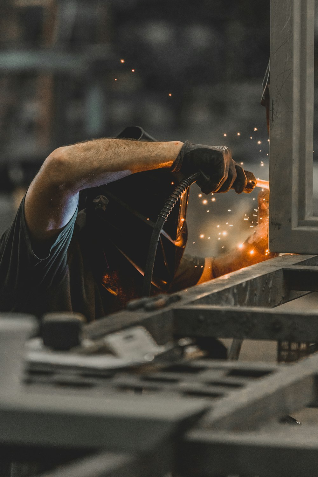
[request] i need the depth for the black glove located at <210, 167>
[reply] 1.75 m.
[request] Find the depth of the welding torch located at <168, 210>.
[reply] 1.59 m.
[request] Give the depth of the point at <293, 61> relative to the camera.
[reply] 1.63 m.
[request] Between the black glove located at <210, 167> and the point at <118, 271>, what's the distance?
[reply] 0.32 m.
